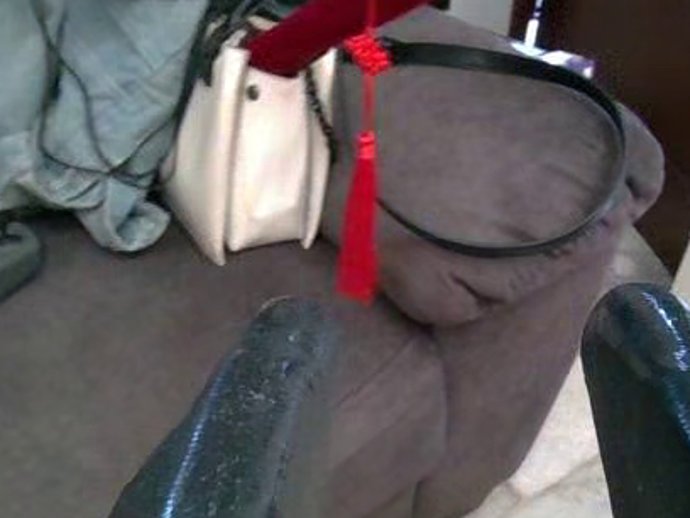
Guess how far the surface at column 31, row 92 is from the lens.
That's 675 mm.
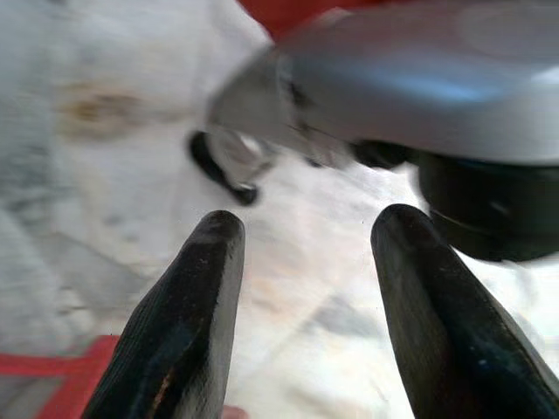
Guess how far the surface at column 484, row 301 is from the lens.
That's 62 mm.
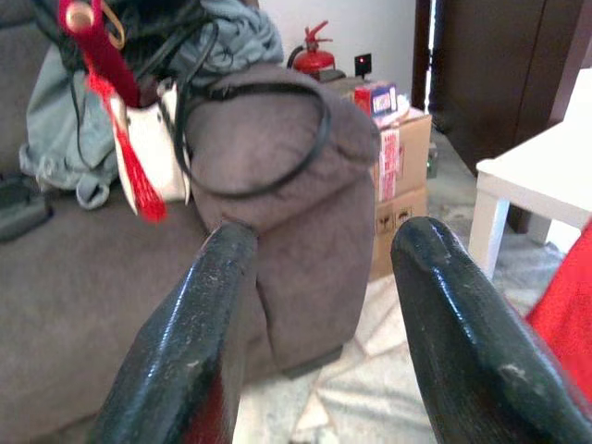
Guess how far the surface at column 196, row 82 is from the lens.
That's 747 mm.
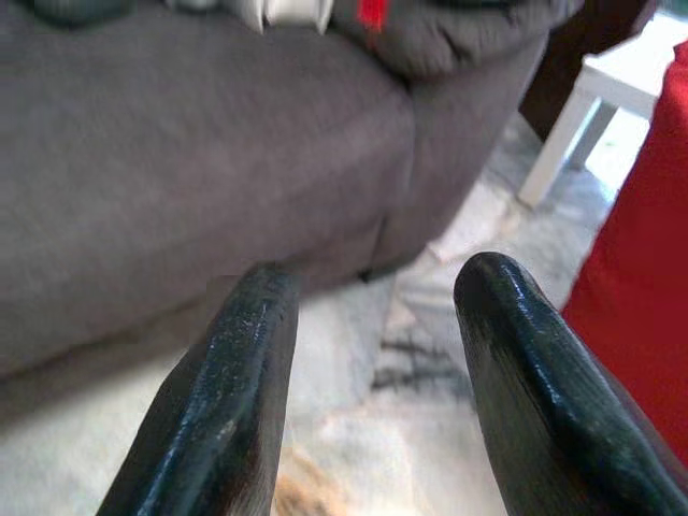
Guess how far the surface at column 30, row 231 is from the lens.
That's 352 mm.
